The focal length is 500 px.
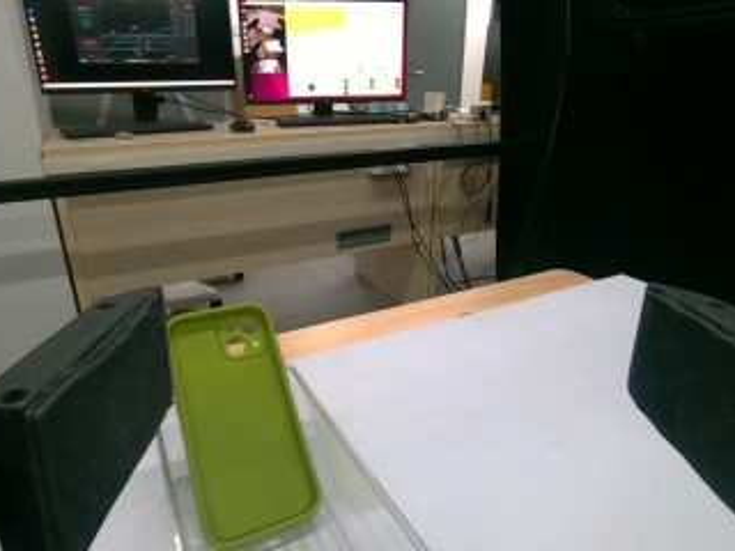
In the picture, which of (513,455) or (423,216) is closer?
(513,455)

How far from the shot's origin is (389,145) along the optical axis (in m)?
1.558

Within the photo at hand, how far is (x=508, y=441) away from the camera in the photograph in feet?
1.299

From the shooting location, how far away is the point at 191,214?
1399mm

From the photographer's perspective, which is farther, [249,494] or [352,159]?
[352,159]

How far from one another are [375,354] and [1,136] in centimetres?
111.7

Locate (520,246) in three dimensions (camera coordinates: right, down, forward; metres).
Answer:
(0.478, -0.091, 1.591)

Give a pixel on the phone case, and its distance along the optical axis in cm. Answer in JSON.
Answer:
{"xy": [242, 421], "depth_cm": 32.9}

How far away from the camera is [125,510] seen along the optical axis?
0.322 metres

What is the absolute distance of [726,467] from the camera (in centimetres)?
7.5

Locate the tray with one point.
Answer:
(364,506)

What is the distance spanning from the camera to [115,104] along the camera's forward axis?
1.834 meters

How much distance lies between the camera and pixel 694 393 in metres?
0.080

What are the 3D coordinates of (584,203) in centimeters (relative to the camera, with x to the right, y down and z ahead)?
(66.7, -22.3, 156.2)

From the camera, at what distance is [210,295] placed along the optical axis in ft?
6.423

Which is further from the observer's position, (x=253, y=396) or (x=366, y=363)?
(x=366, y=363)

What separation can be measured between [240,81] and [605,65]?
3.825ft

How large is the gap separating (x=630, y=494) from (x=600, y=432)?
0.065m

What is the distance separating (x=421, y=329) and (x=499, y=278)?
120.3cm
